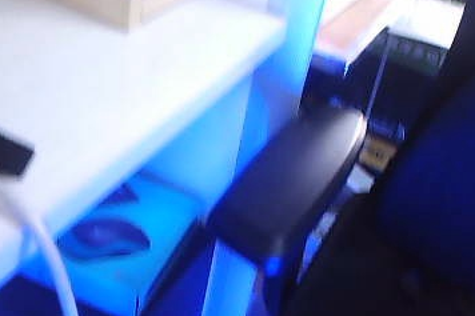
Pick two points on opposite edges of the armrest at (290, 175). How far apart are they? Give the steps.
Real span ≈ 7.7 cm
Opposite edges: (259, 153), (328, 203)
Apparent span = √((328 − 259)² + (203 − 153)²) = 85 px
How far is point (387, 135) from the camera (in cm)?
130.6
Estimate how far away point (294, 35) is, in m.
0.581
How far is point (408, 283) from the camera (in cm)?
69.6
